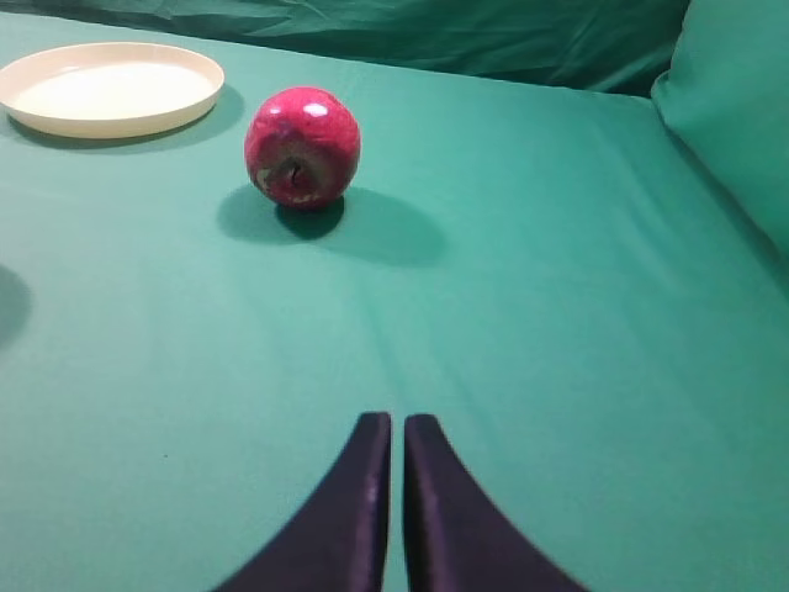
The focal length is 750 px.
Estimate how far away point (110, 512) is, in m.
0.293
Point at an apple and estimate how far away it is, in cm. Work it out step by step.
Pixel: (301, 146)
Edge pixels: (302, 86), (302, 209)
Size in the image = 209 - 86 = 123 px
Real size ≈ 7.7 cm
Depth = focal length · real size / size in the image = 750 · 7.7 / 123 = 47.0 cm
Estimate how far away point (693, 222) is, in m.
0.542
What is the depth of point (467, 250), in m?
0.480
